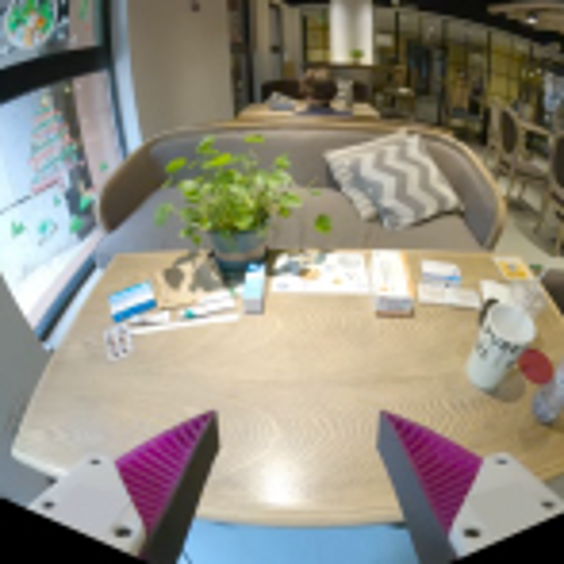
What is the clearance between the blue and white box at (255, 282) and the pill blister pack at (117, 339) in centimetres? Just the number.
24

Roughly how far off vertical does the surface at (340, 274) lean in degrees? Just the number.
89

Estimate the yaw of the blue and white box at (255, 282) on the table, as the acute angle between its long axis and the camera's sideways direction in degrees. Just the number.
90

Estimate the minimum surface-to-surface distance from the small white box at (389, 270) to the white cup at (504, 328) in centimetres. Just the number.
14

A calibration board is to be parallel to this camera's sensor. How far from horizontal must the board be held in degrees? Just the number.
51

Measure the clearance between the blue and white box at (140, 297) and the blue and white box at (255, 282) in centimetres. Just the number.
19

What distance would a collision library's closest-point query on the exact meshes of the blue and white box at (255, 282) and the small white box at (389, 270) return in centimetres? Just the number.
22

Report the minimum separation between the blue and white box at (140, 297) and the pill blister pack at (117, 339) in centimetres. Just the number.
1

